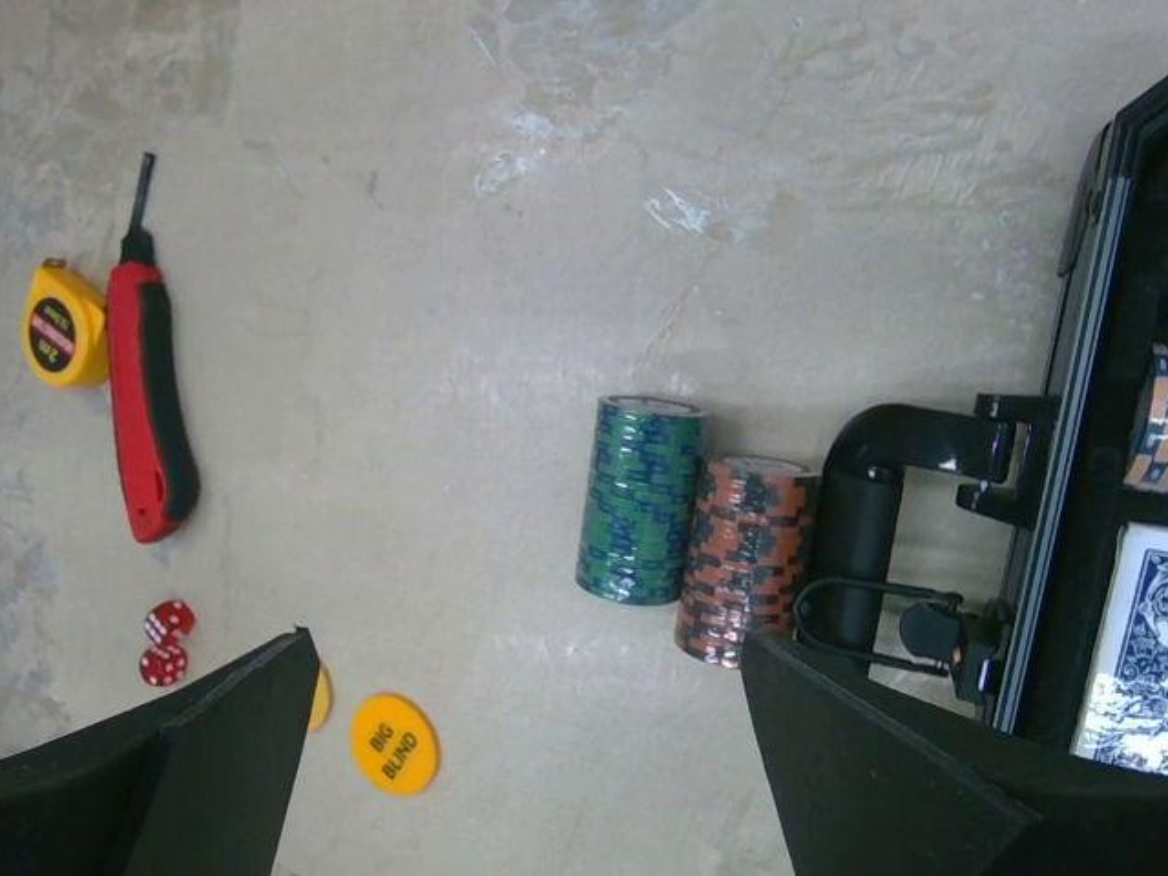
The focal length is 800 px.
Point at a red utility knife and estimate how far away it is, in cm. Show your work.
Pixel: (159, 475)
Edges: (110, 353), (171, 344)
Size in pixels = sqrt((171 - 110)^2 + (353 - 344)^2) = 62 px
True size: about 3.1 cm
Depth = focal length * true size / size in pixels = 800 * 3.1 / 62 = 40.0 cm
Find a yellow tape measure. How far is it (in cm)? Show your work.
Pixel: (62, 314)
Edges: (60, 259), (68, 388)
Size in pixels = sqrt((68 - 60)^2 + (388 - 259)^2) = 129 px
True size: about 7.2 cm
Depth = focal length * true size / size in pixels = 800 * 7.2 / 129 = 44.7 cm
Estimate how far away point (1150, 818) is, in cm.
5.1
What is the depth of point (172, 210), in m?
0.401
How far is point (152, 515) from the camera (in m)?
0.400
